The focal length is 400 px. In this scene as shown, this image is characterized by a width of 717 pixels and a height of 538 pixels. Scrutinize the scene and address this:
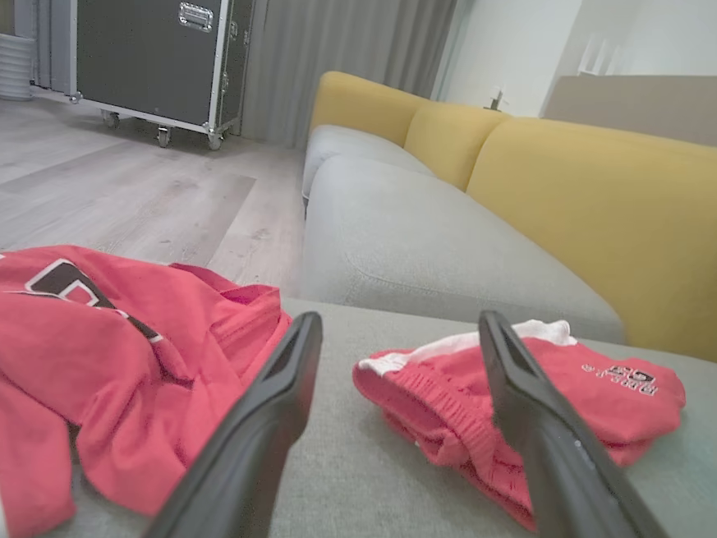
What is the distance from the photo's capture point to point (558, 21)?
173.4 centimetres

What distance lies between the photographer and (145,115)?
7.552ft

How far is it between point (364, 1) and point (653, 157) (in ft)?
9.91

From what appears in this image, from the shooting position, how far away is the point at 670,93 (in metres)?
1.11

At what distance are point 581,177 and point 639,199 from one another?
21.2 centimetres

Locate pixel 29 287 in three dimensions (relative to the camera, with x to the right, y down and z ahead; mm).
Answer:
(-183, 11, 236)

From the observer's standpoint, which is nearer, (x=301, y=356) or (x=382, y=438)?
(x=301, y=356)

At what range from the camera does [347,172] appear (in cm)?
120.1

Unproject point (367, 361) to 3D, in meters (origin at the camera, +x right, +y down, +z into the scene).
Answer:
(0.005, 0.053, 0.229)

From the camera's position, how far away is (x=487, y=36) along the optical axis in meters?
2.47

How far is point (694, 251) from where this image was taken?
641 mm

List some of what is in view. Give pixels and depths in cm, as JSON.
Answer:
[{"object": "black wheeled case", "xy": [152, 52], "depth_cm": 218.8}]

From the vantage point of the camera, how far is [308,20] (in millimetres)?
3165

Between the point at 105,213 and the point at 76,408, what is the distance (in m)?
1.40

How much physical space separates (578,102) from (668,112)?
47.0cm

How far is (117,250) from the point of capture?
117.6 cm

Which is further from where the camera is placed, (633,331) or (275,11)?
(275,11)

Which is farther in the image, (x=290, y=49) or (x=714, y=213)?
(x=290, y=49)
